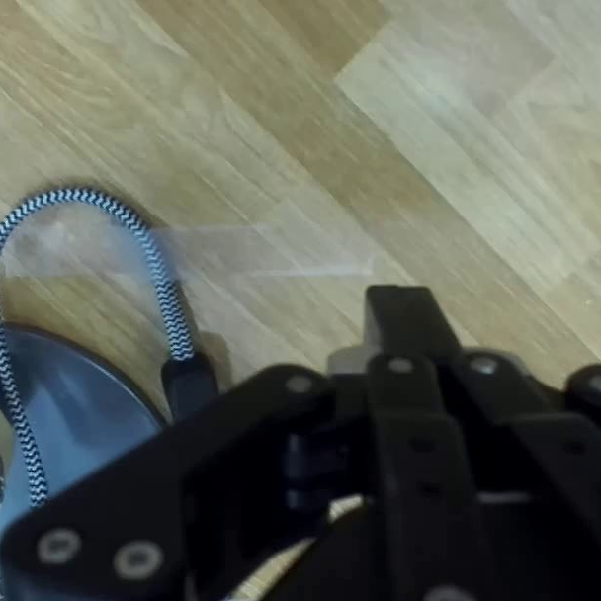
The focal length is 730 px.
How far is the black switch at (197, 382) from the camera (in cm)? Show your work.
True size ≈ 2.0 cm
Endpoints: (163, 392), (218, 377)
Size in the image = √((218 − 163)² + (392 − 377)²) = 57 px
Depth = focal length × true size ÷ size in the image = 730 × 2.0 ÷ 57 = 25.6 cm
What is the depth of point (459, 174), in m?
0.240
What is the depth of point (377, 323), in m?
0.151
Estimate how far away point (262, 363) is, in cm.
26.6
